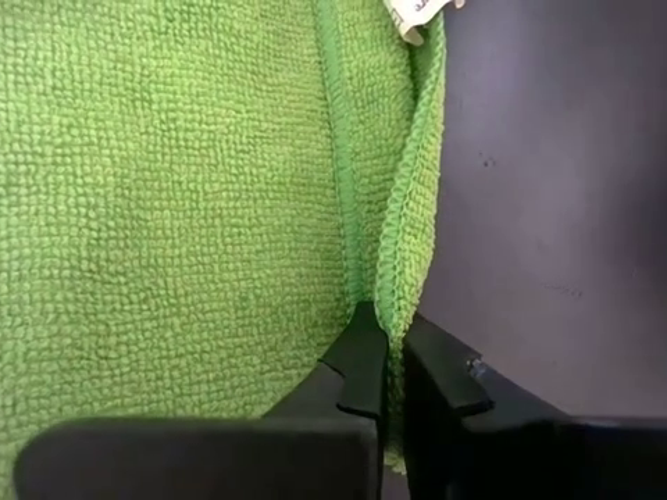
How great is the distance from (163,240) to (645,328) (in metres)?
0.174

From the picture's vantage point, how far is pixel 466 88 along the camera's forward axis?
0.154 metres

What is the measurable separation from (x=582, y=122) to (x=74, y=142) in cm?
17.9

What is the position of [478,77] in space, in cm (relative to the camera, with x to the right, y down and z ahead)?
(5.2, -6.1, 15.9)

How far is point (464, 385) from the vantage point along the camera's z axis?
0.216 ft

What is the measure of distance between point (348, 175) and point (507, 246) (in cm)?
6.2

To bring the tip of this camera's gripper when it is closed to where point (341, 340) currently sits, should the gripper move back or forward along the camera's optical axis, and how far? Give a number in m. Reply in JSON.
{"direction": "back", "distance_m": 0.027}

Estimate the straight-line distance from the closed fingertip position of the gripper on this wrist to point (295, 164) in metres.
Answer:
0.048

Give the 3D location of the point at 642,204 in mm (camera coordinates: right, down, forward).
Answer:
(130, -19, 185)

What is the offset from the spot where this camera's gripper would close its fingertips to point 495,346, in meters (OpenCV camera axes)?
(0.036, 0.009, 0.025)

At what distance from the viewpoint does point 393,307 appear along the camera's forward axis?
92 millimetres

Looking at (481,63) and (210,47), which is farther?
(481,63)

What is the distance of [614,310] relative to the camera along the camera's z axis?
0.531 feet

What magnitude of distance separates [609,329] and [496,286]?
0.054 m

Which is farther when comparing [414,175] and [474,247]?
[474,247]

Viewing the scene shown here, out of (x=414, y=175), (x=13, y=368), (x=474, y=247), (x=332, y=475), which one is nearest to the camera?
(x=332, y=475)

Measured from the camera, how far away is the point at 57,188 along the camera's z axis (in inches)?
3.57

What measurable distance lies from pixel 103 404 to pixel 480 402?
70 millimetres

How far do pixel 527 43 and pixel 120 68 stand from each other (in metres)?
0.151

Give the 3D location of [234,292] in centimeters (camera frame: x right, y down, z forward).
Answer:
(-2.2, 1.0, 10.2)

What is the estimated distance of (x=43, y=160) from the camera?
91 millimetres

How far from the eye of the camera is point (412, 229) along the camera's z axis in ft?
0.332

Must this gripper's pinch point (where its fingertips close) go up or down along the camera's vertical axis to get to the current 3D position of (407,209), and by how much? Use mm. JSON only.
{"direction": "up", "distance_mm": 29}

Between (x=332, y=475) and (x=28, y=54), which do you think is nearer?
(x=332, y=475)

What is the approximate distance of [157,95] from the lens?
0.340ft

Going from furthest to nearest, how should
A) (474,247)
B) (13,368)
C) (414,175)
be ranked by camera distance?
1. (474,247)
2. (414,175)
3. (13,368)

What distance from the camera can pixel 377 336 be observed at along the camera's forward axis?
85 mm
